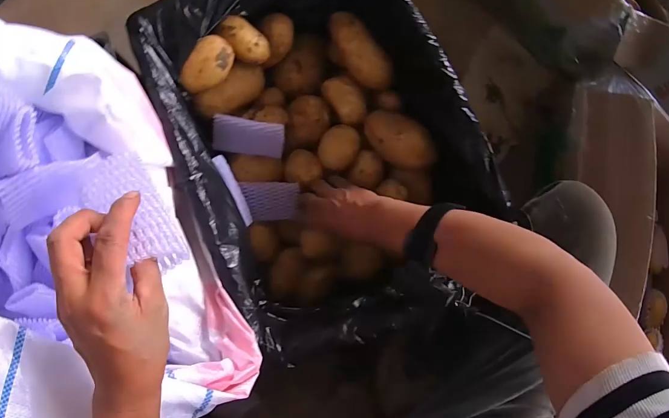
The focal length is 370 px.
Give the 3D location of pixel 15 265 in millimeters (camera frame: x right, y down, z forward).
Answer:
(-305, 44, 259)

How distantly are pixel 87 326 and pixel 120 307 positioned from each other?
0.023 m

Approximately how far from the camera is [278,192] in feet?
1.728

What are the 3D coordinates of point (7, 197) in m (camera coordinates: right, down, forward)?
(-0.267, -0.023, 0.222)

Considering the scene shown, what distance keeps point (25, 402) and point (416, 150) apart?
50.2 cm

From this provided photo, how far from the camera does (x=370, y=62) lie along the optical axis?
0.513 m

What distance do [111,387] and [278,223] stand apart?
382 millimetres

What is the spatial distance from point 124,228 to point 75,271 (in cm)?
3.7

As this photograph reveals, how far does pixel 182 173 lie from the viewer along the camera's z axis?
0.375 metres

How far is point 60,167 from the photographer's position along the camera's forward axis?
25.1cm

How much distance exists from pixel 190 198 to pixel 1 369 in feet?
0.844

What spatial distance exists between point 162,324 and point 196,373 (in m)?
0.133

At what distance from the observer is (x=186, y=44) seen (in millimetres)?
405

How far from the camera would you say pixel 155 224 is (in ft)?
0.700

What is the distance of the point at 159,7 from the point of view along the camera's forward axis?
39.1cm

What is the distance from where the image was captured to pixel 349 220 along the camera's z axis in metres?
0.441

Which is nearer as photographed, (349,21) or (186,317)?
(186,317)

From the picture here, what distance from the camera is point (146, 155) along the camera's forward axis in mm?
334

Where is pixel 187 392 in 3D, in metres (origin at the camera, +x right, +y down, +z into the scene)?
(-0.125, 0.161, 0.280)

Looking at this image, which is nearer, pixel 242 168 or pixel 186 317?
pixel 186 317
